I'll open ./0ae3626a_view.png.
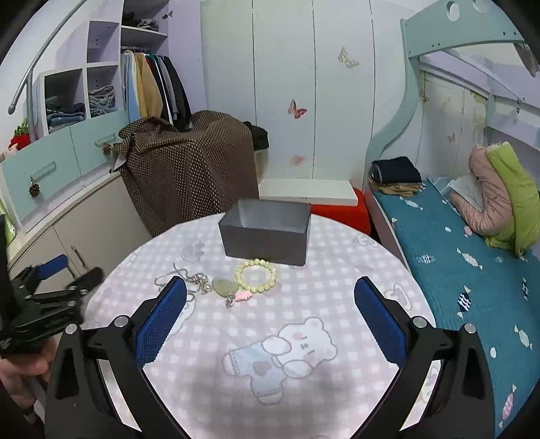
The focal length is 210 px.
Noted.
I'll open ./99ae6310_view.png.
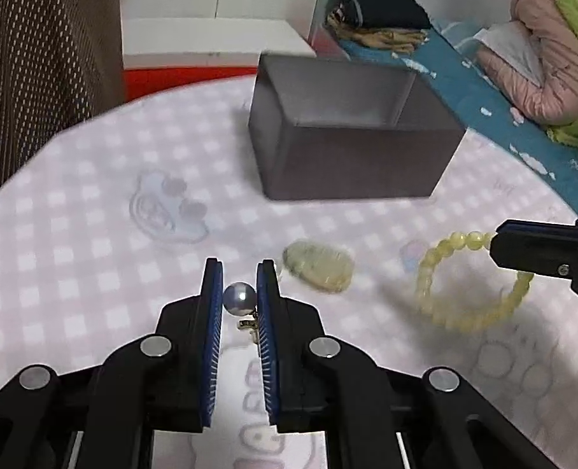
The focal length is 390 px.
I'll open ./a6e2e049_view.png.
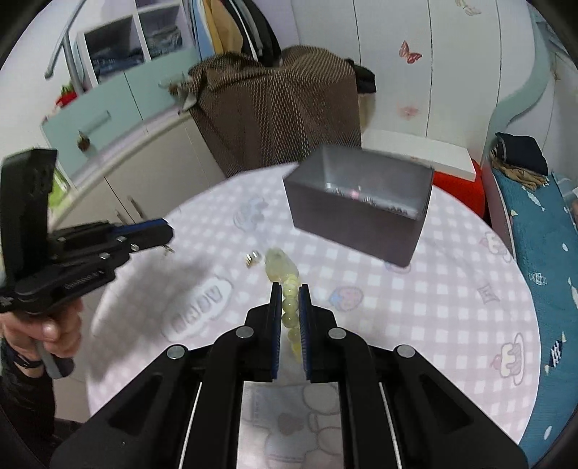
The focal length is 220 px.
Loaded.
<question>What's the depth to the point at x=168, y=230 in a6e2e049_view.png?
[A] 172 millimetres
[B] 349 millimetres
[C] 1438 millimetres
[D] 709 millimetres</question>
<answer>[A] 172 millimetres</answer>
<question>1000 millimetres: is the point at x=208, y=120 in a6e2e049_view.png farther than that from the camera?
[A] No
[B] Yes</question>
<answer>[A] No</answer>
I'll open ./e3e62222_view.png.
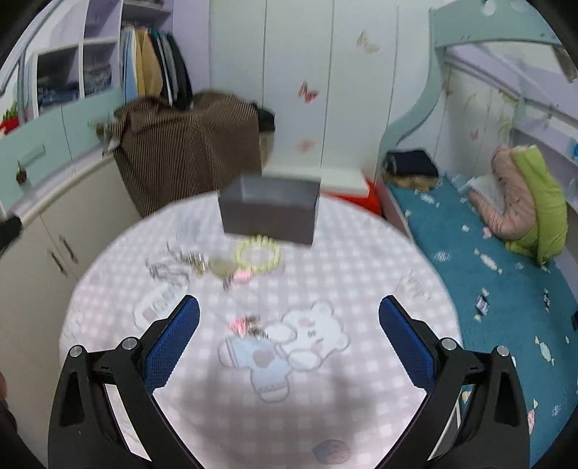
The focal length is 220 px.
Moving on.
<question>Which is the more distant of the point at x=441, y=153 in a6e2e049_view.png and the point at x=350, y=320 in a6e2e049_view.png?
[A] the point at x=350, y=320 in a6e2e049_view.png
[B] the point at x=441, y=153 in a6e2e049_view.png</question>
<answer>[B] the point at x=441, y=153 in a6e2e049_view.png</answer>
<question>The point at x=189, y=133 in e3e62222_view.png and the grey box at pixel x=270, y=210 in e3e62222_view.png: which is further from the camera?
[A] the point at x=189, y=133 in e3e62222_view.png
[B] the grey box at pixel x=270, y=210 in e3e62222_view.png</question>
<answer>[A] the point at x=189, y=133 in e3e62222_view.png</answer>
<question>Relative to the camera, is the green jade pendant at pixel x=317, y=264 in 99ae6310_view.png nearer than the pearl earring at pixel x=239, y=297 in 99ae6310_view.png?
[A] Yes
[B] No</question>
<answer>[B] No</answer>
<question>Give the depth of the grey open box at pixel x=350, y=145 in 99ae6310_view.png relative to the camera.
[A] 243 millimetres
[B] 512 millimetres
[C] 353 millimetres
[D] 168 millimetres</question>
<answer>[A] 243 millimetres</answer>
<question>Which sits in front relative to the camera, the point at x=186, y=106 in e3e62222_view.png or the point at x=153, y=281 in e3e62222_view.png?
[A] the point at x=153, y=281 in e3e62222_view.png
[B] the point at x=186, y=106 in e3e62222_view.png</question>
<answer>[A] the point at x=153, y=281 in e3e62222_view.png</answer>
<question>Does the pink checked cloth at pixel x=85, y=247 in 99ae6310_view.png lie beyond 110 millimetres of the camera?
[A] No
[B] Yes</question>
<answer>[B] Yes</answer>
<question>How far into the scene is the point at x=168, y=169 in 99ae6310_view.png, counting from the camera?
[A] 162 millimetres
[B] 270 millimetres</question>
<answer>[B] 270 millimetres</answer>
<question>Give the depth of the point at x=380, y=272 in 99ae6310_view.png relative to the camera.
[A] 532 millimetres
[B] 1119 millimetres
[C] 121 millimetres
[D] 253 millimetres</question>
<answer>[D] 253 millimetres</answer>
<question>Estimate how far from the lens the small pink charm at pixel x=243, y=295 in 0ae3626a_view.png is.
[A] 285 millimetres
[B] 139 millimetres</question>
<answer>[A] 285 millimetres</answer>
